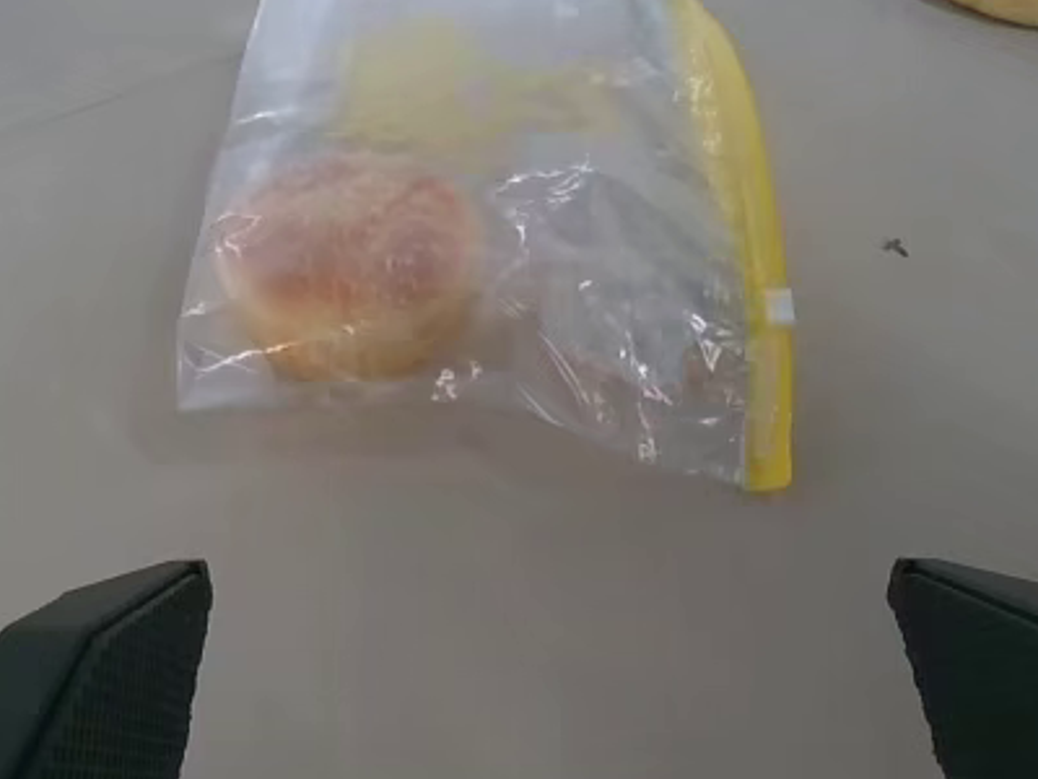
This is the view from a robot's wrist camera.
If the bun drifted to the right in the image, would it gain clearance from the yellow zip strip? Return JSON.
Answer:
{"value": "no"}
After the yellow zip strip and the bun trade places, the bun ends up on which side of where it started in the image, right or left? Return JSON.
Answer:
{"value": "right"}
